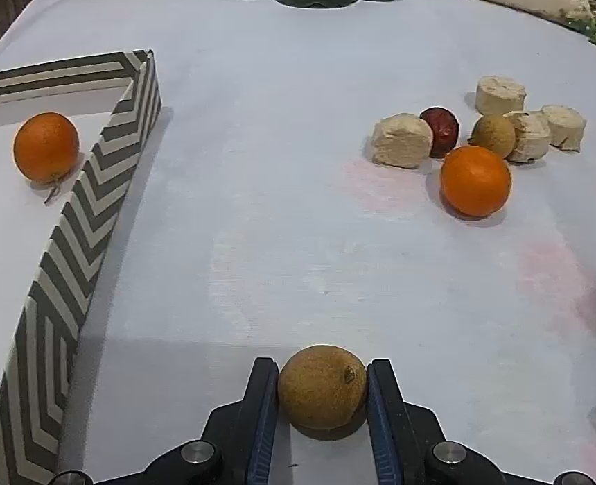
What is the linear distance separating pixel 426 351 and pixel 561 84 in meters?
0.278

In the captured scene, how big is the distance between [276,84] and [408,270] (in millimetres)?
141

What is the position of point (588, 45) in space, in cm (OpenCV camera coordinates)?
(33.0, -23.6, 37.1)

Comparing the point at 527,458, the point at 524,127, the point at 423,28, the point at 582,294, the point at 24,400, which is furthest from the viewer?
the point at 423,28

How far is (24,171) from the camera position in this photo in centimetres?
16.3

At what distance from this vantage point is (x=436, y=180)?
7.54 inches

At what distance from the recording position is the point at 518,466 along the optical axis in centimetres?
11.0

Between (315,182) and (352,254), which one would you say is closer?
(352,254)

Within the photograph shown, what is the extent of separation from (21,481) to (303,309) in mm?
106

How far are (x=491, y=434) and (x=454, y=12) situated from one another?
1.253 feet

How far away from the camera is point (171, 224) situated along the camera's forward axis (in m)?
0.167

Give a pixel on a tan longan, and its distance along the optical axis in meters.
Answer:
(323,388), 0.106 meters

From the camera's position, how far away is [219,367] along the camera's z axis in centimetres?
13.0

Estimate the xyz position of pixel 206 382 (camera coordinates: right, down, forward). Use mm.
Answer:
(-29, 43, 127)

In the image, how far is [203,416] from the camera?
120 millimetres

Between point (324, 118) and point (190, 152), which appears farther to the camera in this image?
point (324, 118)

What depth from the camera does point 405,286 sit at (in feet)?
0.504

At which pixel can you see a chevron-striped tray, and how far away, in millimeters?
(75, 234), 126 millimeters

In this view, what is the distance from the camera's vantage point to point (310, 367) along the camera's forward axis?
0.109 meters
